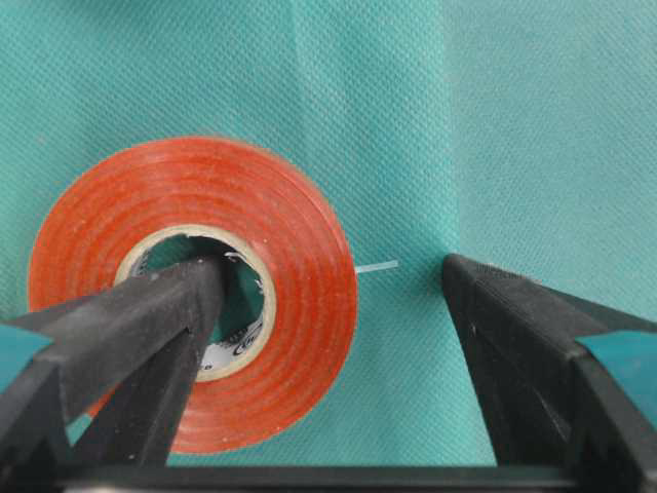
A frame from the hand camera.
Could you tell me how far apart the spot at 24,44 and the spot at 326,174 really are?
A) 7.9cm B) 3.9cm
A
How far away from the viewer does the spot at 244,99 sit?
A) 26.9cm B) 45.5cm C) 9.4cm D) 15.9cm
D
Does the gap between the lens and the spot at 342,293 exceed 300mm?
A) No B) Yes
A
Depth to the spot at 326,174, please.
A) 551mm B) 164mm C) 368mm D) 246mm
B
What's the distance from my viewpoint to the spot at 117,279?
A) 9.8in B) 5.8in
B
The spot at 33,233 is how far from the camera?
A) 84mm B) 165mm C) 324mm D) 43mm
B
